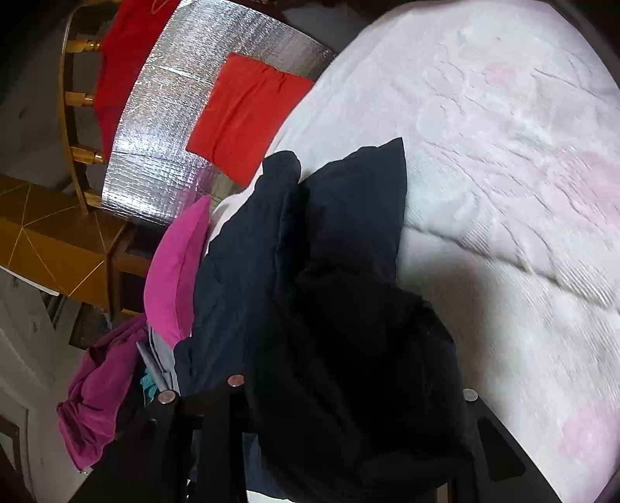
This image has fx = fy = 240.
Prompt: distance from camera to the spot at column 224, row 389?
A: 7.4 cm
B: 4.0 cm
Response: A

Prompt: Distance of the spot at column 315, row 71 from the lens?
A: 41.1 cm
B: 60.3 cm
C: 28.0 cm
D: 19.1 cm
Response: B

Prompt: how far away is the spot at column 408, row 183 from the camera in this shot
A: 15.1 cm
B: 31.2 cm
Response: A

Prompt: What's the camera's distance to the spot at column 231, row 288?
A: 74.8 cm
B: 24.3 cm
C: 35.4 cm
D: 51.5 cm
Response: B

Prompt: How far apart, point to point, are the spot at column 224, row 389 and the spot at column 128, row 248?
A: 209.8 cm
B: 299.3 cm
C: 147.0 cm
D: 103.1 cm
Response: D

